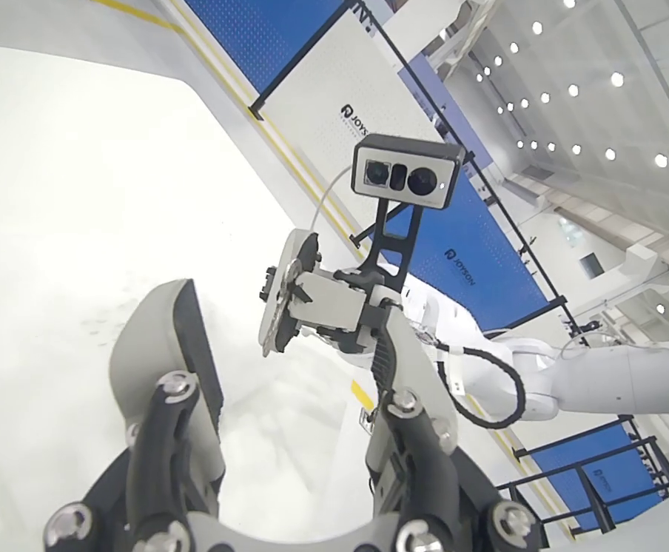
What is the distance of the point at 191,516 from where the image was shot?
59mm

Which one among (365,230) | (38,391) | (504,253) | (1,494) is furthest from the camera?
(365,230)

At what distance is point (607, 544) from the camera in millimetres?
312

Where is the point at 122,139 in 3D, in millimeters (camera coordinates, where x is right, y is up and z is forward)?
(-251, 163, 410)

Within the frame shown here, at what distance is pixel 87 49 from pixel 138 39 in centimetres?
56.4

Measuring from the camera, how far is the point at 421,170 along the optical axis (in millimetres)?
230

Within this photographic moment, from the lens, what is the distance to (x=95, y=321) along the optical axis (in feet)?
0.858

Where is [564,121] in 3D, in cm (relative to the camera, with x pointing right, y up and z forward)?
(387.5, 259.7, 643.5)

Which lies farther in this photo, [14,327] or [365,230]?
[365,230]

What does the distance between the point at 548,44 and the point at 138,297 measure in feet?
23.965

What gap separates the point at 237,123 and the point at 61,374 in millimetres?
2632

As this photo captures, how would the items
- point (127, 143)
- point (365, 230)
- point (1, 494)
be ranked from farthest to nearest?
point (365, 230)
point (127, 143)
point (1, 494)

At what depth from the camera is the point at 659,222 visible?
17.517ft

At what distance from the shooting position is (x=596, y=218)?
19.408 ft

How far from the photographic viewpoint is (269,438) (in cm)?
35.3

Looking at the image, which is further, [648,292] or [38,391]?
[648,292]

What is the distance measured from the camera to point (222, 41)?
2.773 m

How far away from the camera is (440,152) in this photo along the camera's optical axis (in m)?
0.226

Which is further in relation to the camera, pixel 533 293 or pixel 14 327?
pixel 533 293

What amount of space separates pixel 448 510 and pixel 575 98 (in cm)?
755.6

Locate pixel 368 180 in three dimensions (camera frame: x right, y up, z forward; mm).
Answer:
(22, 63, 246)

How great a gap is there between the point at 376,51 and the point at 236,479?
2.947 meters

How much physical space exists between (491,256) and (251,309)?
281.1cm
